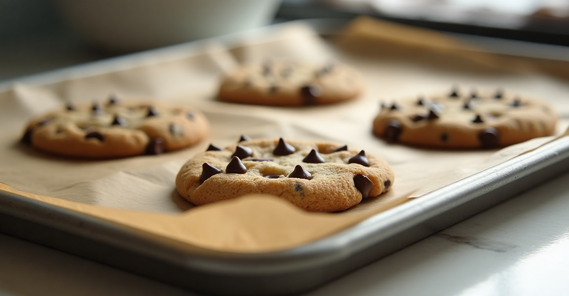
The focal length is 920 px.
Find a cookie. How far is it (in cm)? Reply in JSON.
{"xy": [285, 174], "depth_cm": 35.9}
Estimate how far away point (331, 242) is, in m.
0.277
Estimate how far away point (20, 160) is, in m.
0.420
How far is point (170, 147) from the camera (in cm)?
43.1
